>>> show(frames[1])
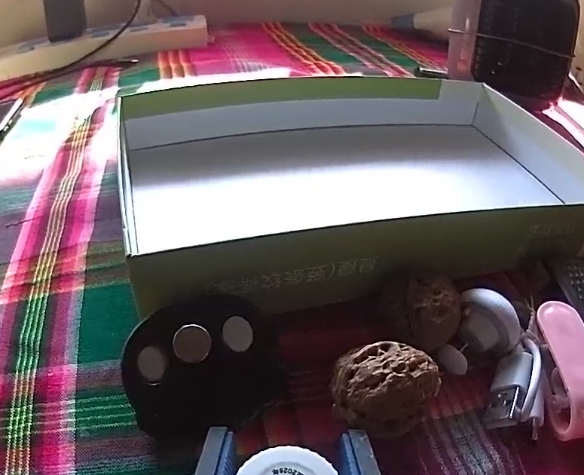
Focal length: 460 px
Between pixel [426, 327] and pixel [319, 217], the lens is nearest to pixel [426, 327].
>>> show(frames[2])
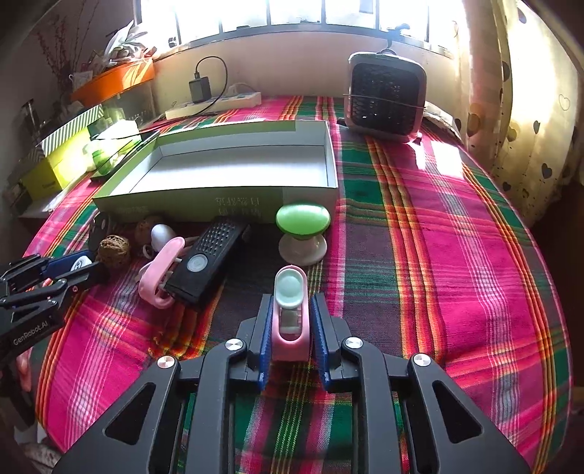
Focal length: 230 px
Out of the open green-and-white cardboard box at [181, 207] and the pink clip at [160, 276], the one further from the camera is the open green-and-white cardboard box.
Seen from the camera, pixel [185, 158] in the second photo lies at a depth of 269 mm.
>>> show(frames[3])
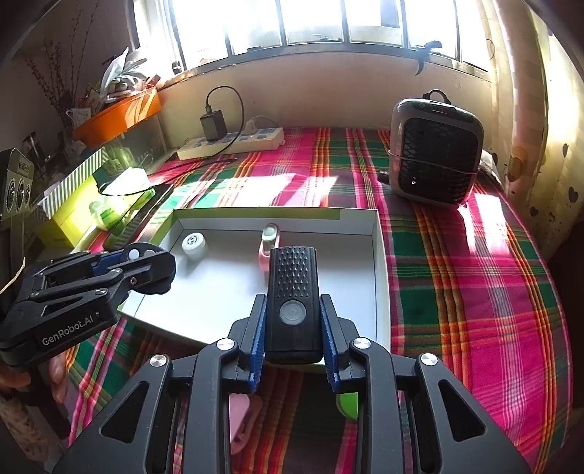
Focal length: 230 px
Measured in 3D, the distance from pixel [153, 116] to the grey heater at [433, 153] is 656 mm.
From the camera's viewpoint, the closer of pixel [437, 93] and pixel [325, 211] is pixel [325, 211].
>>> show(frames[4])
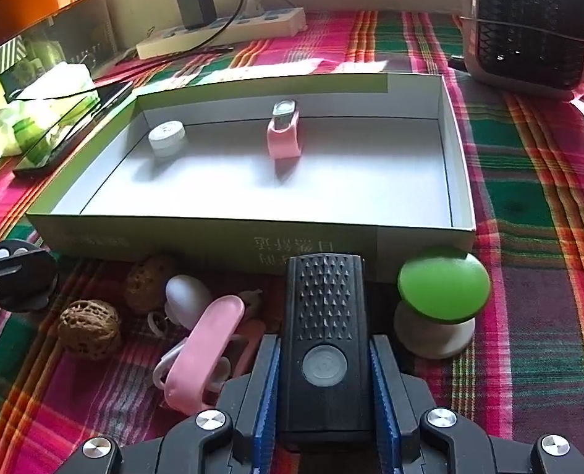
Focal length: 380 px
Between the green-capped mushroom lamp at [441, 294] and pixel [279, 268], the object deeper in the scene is pixel [279, 268].
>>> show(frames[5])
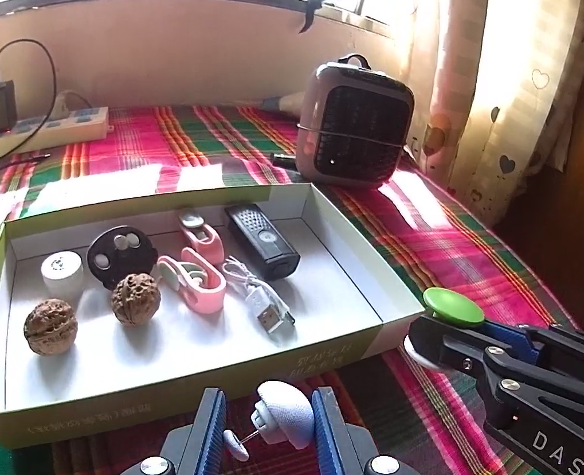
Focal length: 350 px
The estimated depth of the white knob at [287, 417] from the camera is 98 mm.
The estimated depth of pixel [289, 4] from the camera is 517 mm.
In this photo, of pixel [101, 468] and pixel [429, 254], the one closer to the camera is pixel [101, 468].
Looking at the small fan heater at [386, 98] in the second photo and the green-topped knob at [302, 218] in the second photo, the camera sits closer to the green-topped knob.
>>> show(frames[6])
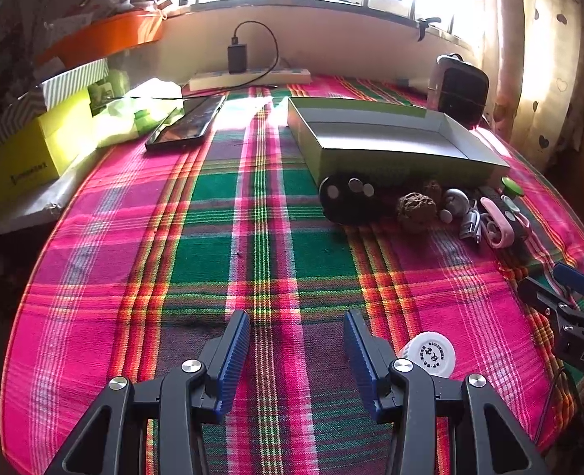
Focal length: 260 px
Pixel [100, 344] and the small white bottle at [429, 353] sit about 175 mm from each other.
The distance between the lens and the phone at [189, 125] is 301 mm.
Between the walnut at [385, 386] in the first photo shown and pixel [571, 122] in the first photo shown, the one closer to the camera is the walnut at [385, 386] in the first photo shown.
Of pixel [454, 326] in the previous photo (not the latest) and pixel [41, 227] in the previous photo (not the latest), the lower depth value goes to pixel [454, 326] in the previous photo (not the latest).
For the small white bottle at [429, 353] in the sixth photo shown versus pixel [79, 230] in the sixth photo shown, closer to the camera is the small white bottle at [429, 353] in the sixth photo shown.
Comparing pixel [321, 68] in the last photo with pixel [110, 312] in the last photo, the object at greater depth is pixel [321, 68] in the last photo.
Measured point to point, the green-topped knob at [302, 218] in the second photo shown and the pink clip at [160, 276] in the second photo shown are 94 mm apart.
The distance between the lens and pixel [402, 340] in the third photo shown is 152 mm.
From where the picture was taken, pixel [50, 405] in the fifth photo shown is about 100 mm away.
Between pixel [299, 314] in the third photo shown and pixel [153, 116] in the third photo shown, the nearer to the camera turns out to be pixel [299, 314] in the third photo shown.
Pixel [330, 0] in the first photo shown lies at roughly 585 mm from the camera.
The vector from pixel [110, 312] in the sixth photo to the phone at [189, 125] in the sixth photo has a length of 266 mm.
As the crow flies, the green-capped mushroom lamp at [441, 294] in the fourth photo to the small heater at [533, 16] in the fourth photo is 252 mm.
